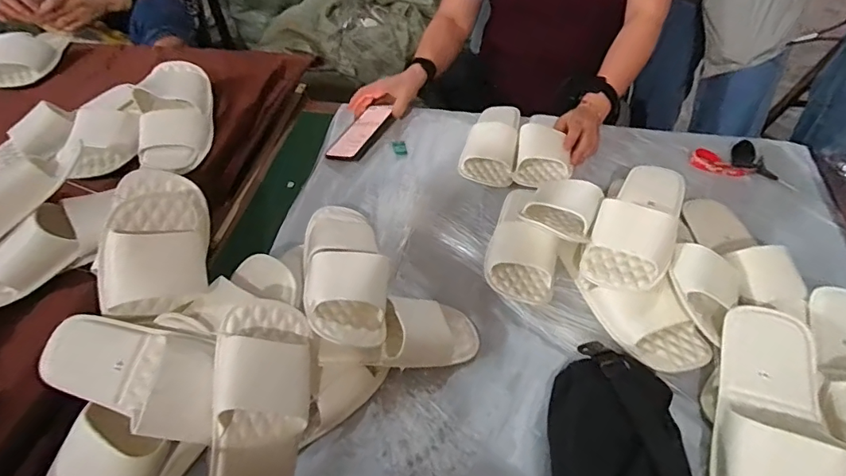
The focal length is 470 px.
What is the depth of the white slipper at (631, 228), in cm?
65.7
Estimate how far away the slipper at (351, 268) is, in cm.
63.2
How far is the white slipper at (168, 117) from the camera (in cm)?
75.3
